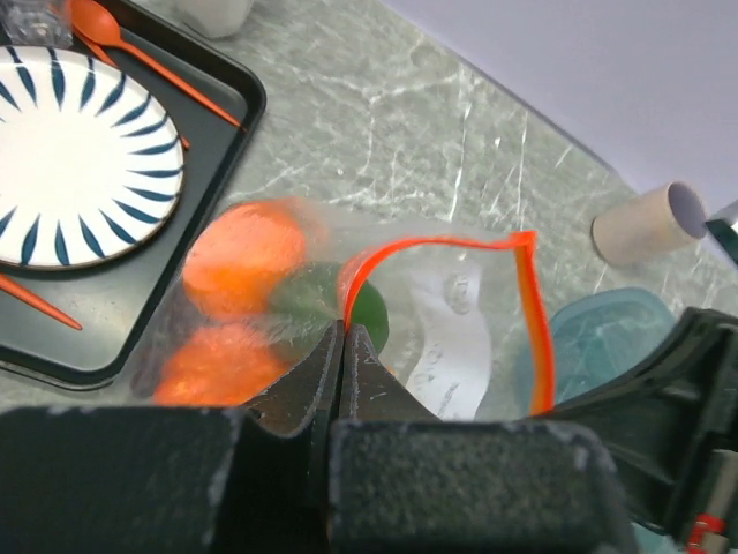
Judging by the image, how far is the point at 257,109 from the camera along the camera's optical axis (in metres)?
0.46

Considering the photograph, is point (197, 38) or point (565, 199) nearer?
point (197, 38)

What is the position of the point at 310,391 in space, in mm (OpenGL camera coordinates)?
(-11, -22, -88)

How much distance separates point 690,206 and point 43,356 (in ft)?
2.44

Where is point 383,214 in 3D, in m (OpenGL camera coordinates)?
(0.018, 0.075, -0.515)

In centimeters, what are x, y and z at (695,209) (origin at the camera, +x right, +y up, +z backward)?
(43.8, 9.4, -59.5)

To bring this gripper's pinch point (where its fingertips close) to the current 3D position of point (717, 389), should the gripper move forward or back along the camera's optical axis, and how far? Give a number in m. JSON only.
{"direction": "forward", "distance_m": 0.037}

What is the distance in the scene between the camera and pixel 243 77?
46.2 centimetres

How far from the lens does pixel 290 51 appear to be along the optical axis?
52.0cm

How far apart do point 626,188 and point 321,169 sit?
0.53 meters

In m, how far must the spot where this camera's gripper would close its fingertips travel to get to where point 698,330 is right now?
0.16

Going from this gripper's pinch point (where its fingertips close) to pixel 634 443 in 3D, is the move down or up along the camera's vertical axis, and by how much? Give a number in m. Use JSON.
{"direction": "down", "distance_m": 0.059}

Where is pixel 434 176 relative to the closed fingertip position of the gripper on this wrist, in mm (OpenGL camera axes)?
(89, 147, -412)

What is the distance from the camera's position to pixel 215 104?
460 mm

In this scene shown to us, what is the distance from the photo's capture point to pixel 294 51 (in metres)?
0.52

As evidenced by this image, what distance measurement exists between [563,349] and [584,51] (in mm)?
387

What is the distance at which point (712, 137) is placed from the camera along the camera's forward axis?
24.42 inches

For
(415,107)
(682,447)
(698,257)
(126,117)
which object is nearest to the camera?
(682,447)

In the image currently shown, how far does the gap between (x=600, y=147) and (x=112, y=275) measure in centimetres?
69.3

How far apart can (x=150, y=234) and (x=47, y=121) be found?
129 millimetres

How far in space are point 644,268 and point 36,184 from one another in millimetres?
774

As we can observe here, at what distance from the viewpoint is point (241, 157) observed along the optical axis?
0.46 metres

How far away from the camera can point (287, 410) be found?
0.08 m

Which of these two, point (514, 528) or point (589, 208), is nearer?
point (514, 528)

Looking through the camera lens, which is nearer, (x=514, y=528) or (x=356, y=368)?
(x=514, y=528)

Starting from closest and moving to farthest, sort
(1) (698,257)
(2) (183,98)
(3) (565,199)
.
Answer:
(2) (183,98) → (3) (565,199) → (1) (698,257)

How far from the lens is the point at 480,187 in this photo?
590mm
